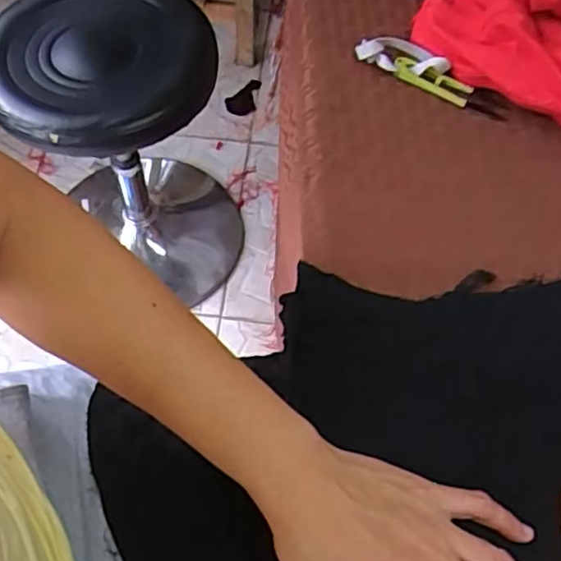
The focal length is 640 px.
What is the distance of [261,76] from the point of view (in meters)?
1.493

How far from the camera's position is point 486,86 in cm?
54.2

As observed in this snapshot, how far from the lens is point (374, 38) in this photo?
55.0 centimetres

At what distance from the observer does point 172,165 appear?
1.363 metres

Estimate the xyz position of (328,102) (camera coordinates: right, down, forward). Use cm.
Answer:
(3.9, -14.6, 53.6)

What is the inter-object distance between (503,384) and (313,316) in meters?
0.128

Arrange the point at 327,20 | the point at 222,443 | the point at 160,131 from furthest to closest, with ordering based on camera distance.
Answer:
1. the point at 160,131
2. the point at 327,20
3. the point at 222,443

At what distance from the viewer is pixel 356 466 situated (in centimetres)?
36.4

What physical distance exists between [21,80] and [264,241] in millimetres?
555

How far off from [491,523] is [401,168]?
0.874 ft

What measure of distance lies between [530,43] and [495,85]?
1.57 inches

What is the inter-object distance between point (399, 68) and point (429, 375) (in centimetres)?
27.9

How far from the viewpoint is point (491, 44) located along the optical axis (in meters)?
0.538

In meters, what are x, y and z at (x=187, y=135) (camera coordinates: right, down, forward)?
(-0.197, -0.306, 1.373)

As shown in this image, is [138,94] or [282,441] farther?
[138,94]

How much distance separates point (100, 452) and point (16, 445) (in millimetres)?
64

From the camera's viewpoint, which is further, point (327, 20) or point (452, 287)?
point (327, 20)

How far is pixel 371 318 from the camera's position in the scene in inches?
17.04

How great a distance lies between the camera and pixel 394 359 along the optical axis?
417 mm

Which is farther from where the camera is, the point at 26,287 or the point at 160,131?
the point at 160,131

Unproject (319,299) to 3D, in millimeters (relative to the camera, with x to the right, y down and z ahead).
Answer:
(27, 13, 440)

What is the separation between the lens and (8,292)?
13.43 inches

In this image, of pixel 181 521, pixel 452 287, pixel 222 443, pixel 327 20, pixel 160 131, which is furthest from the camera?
pixel 160 131
